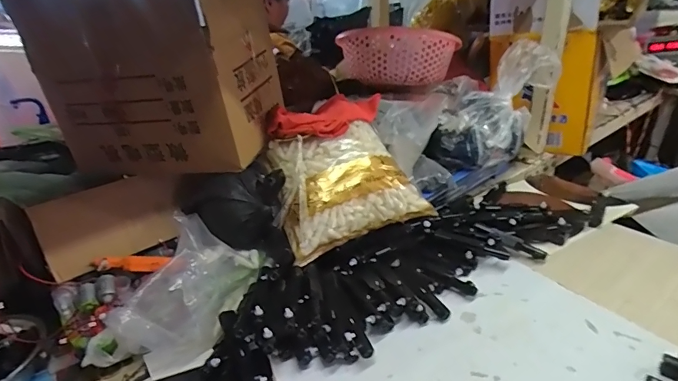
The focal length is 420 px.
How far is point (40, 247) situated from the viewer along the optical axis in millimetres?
583

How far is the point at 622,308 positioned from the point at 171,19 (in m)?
0.76

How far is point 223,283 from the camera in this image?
1.942 ft

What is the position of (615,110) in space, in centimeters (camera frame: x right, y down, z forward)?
(87.0, -25.2, 132.9)

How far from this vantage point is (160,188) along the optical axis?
66.5 centimetres

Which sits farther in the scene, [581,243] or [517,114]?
[517,114]

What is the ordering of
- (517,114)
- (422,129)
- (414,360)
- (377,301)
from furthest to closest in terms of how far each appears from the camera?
(517,114) > (422,129) > (377,301) > (414,360)

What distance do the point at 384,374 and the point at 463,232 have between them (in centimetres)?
29.2

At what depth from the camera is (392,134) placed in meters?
0.74

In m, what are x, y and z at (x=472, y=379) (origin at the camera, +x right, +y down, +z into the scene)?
(0.158, 0.223, 0.498)

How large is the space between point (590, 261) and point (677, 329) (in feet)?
0.52

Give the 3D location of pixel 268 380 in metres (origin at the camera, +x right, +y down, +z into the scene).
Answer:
(-0.082, 0.221, 0.491)

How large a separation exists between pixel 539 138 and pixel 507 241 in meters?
0.42

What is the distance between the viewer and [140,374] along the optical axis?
0.54 m

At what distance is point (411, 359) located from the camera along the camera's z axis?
529mm

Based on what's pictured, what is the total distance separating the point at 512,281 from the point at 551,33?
0.57 meters

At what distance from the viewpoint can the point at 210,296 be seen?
1.864ft

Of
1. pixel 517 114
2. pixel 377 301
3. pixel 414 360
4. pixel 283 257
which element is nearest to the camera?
pixel 414 360

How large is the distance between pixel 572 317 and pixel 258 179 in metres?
0.48

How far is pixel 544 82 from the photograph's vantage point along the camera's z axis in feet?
3.07

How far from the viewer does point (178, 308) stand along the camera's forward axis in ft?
1.83

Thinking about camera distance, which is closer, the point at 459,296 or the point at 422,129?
the point at 459,296

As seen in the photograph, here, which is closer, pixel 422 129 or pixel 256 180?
pixel 256 180
